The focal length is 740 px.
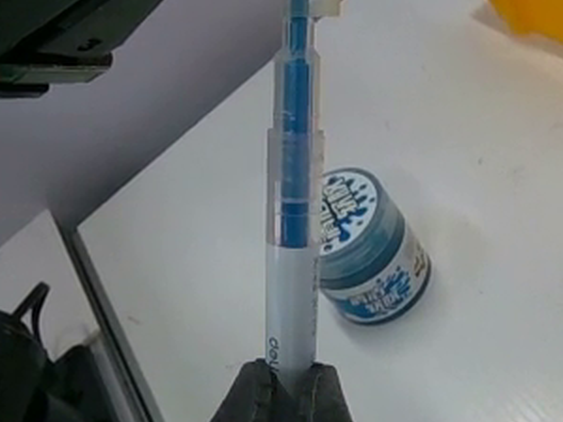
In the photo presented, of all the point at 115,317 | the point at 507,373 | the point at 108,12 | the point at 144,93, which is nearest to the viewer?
the point at 108,12

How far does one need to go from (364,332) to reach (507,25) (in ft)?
0.845

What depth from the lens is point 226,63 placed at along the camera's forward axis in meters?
0.707

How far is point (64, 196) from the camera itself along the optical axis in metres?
0.705

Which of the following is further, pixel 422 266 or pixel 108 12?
pixel 422 266

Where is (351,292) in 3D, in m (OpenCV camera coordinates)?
(0.039, 0.046, 0.409)

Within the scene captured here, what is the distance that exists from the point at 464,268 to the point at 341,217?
0.083 meters

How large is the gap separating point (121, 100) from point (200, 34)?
92 millimetres

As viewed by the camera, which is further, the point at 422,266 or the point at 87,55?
the point at 422,266

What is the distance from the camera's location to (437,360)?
1.300 feet

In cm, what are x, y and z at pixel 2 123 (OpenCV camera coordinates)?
(-23.8, -7.3, 65.4)

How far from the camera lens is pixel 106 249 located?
62.9 cm

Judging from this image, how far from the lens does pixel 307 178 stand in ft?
0.434

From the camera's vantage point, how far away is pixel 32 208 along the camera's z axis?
2.293 ft

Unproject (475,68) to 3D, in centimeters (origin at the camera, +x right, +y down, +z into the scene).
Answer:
(13.8, -10.0, 53.1)

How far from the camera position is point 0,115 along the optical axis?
65.1 centimetres

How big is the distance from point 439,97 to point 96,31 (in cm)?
40.3

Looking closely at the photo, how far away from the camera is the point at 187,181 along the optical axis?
0.629 metres

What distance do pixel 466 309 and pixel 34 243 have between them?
42.2 cm

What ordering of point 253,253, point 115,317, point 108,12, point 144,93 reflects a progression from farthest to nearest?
point 144,93
point 115,317
point 253,253
point 108,12

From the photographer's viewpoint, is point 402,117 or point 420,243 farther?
point 402,117

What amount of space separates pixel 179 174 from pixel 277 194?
516 mm

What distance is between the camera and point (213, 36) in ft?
2.270
